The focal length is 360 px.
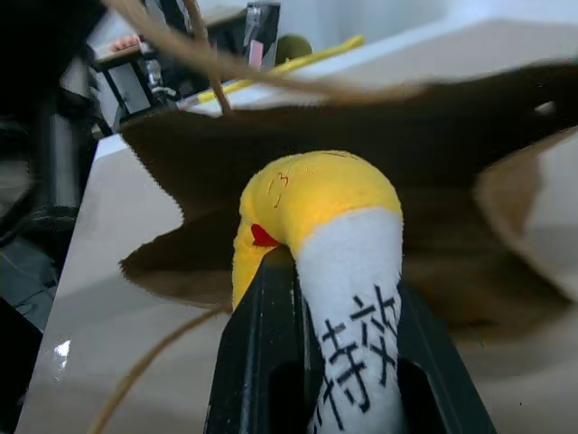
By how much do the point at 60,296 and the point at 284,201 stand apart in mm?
337

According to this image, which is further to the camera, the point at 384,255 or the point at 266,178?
the point at 266,178

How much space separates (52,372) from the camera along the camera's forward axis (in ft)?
0.83

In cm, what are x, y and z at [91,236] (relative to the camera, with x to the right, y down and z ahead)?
(-22.2, 2.2, 40.2)

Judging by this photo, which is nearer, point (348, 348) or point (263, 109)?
point (348, 348)

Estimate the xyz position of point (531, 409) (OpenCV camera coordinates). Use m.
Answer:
(0.104, 0.081, 0.149)

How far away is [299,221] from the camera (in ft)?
0.23

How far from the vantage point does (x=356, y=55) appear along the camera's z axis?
31.01 inches

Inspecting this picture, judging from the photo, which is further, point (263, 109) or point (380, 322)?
point (263, 109)

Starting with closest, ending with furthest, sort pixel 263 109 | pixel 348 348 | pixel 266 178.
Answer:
pixel 348 348 → pixel 266 178 → pixel 263 109

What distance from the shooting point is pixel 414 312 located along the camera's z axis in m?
0.07

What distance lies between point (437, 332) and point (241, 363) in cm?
3.6

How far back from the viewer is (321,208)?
0.07 metres

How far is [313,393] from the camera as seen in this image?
0.197 feet

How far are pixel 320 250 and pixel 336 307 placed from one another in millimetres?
10

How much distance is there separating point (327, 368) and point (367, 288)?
0.048 feet

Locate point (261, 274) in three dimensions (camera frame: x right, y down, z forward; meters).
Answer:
(-0.005, 0.012, 0.077)

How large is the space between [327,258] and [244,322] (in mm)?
20

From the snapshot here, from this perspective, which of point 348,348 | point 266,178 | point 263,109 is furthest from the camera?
point 263,109

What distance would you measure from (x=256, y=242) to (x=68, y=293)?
306mm

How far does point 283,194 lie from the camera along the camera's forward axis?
8.2 cm

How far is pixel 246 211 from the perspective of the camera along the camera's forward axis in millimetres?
111

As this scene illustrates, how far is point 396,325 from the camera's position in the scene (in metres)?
0.06
